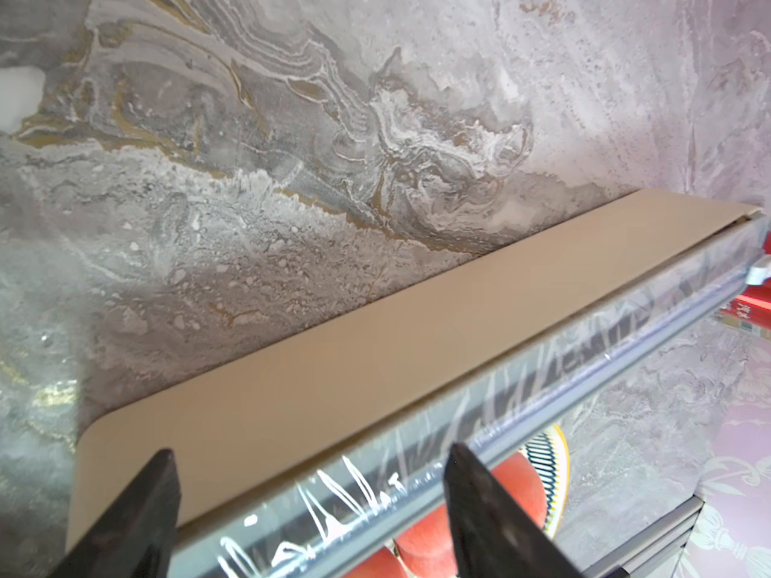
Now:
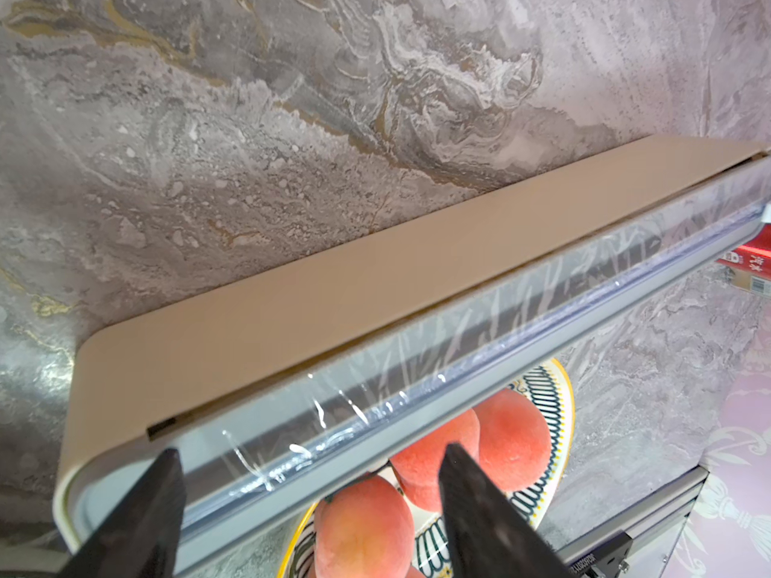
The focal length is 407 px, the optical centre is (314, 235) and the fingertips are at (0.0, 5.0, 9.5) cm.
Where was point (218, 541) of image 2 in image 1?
out of view
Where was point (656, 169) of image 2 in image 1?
[643, 231]
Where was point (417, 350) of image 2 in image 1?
[414, 440]
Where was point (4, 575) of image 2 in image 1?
out of view
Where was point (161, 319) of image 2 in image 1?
[164, 401]
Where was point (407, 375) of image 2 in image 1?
[405, 467]
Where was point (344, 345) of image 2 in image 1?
[346, 440]
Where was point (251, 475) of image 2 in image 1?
out of view
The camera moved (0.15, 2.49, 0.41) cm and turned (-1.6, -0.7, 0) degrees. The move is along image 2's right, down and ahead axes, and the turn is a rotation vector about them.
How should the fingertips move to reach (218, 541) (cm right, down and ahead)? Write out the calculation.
Match in image 1: out of view, so can't triangulate
Depth by eye ~ 11.0 cm
Right of the camera ~ -2.6 cm
Down from the camera ~ 7.8 cm
Offset = (right, down, depth) - fingertips = (-2.6, 7.8, 11.0) - (0.0, 5.0, 9.5) = (-2.6, 2.8, 1.5) cm
Between the fingers? no
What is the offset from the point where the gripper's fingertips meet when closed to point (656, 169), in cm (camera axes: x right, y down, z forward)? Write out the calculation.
Match in image 1: (643, 231)
Lens distortion: small, but non-square pixels can throw off triangulation
Depth by eye ~ 20.9 cm
Right of the camera ~ 17.6 cm
Down from the camera ~ -3.2 cm
Offset = (right, down, depth) - fingertips = (17.6, -3.2, 20.9) - (0.0, 5.0, 9.5) = (17.6, -8.2, 11.4) cm
Between the fingers? no
